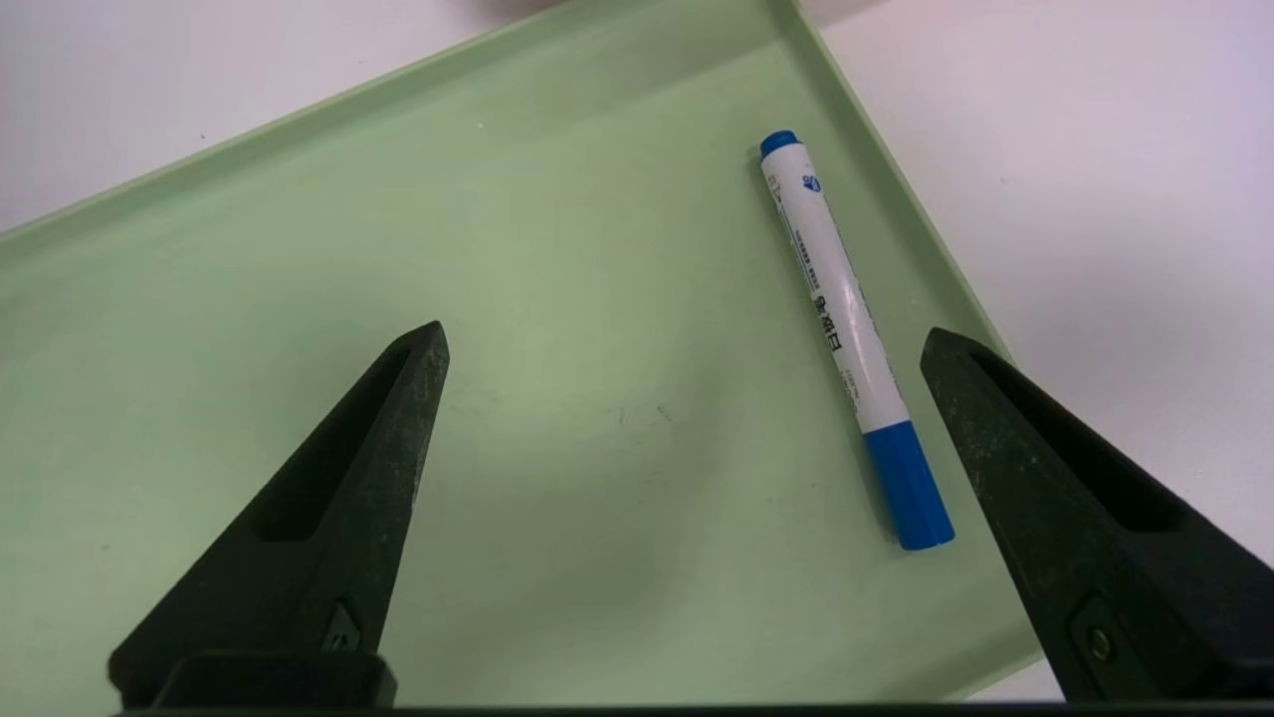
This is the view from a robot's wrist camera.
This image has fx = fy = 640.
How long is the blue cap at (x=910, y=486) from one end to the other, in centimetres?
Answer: 3.8 centimetres.
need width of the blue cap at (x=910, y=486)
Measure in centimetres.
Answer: 1.5 centimetres.
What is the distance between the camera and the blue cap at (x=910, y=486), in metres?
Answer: 0.196 metres.
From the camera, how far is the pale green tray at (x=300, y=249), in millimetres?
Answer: 232 millimetres.
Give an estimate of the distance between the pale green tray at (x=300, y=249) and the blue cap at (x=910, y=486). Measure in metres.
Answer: 0.224 metres.
